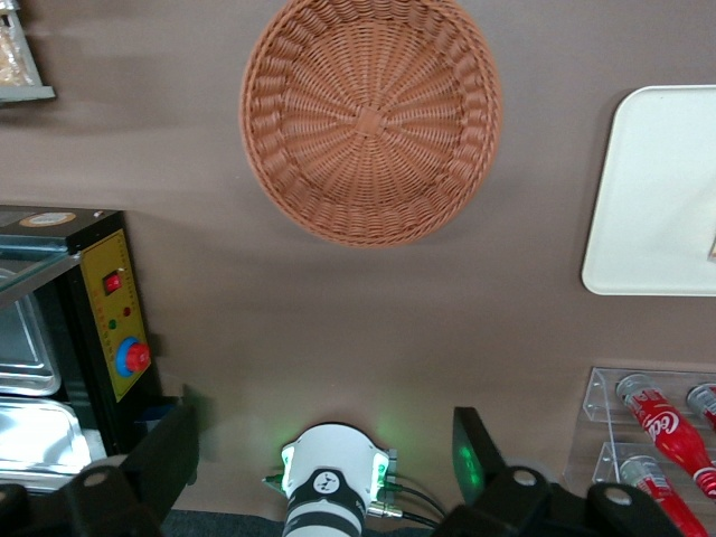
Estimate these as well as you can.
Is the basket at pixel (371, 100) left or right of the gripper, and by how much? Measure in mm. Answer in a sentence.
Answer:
The lateral move that lines the hand up with the basket at pixel (371, 100) is 27 mm to the right.
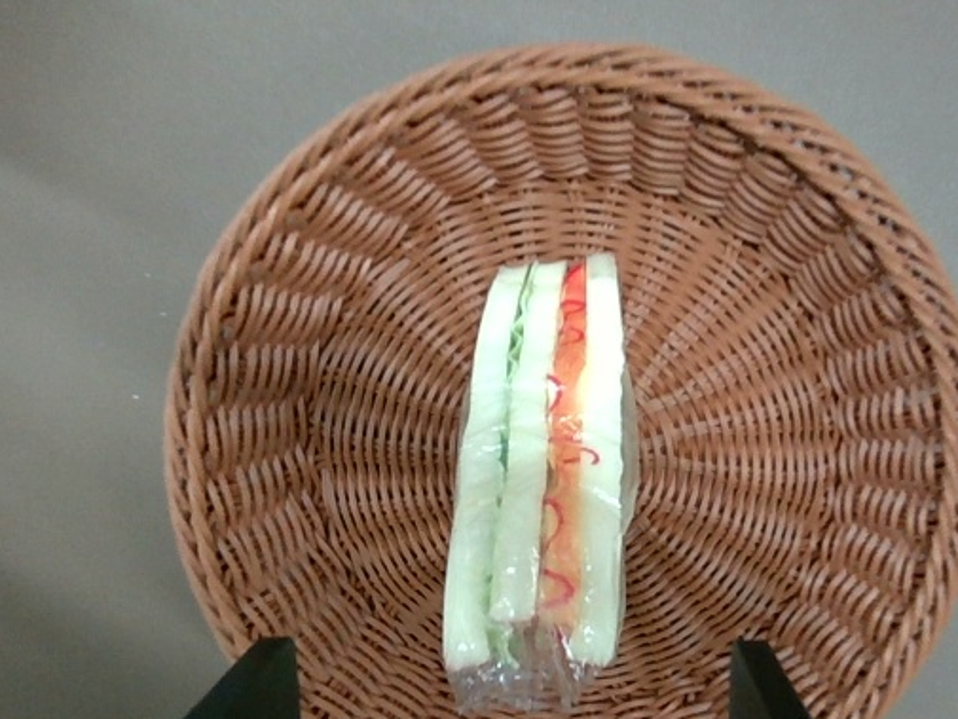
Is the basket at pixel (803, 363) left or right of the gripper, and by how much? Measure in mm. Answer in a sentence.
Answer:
The lateral move that lines the hand up with the basket at pixel (803, 363) is 105 mm to the right.
